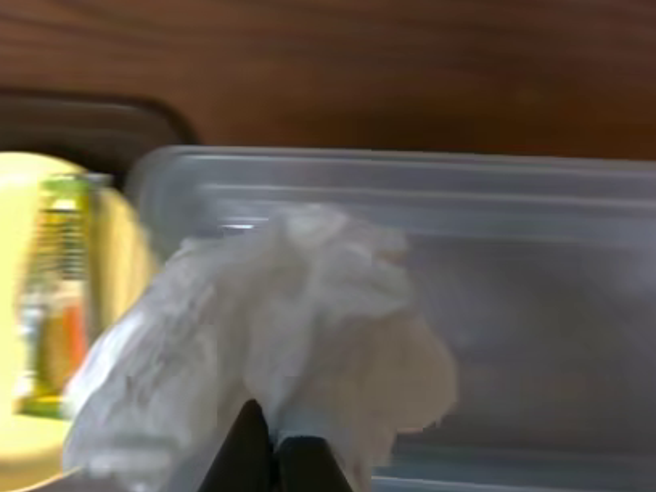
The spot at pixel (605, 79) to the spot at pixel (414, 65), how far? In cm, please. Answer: about 11.6 centimetres
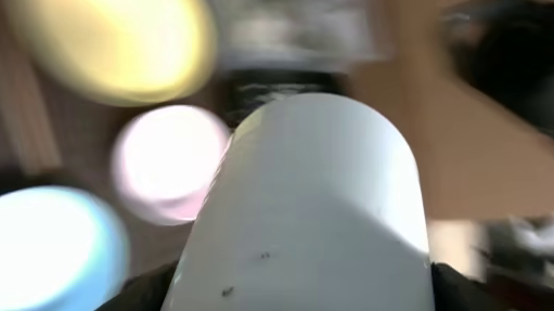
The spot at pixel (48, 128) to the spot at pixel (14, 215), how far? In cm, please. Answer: about 8.0 centimetres
